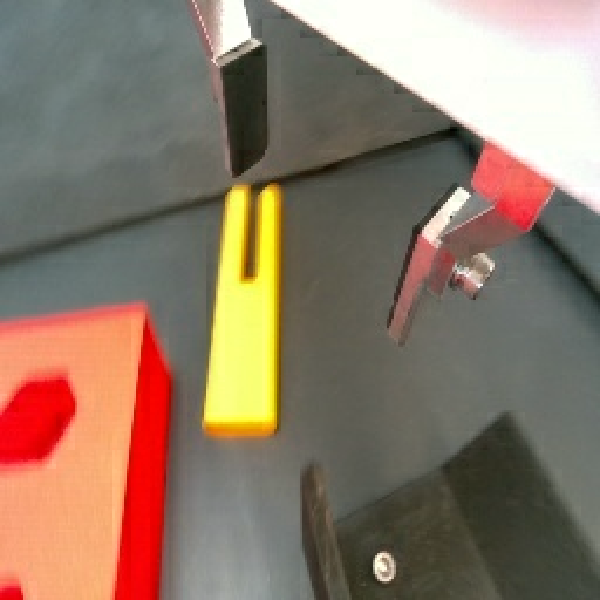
The spot at pixel 80,444 lies at roughly 155 millimeters from the camera.
In this image, the depth of the spot at pixel 591,326 is roughly 239 millimeters.
Between the spot at pixel 146,498 and the spot at pixel 233,301, the distance is 101 millimeters.
The nearer to the camera, of the spot at pixel 329,580 and the spot at pixel 188,233, is the spot at pixel 329,580.
The distance from the spot at pixel 591,326 to the spot at pixel 329,580 is 228 millimeters.
From the look of it, the spot at pixel 233,301 is 237 millimeters from the camera.
Looking through the camera, the spot at pixel 66,338 is about 182 millimeters away.
Straight-line distance, the spot at pixel 188,233 to the spot at pixel 80,444: 161 millimeters.
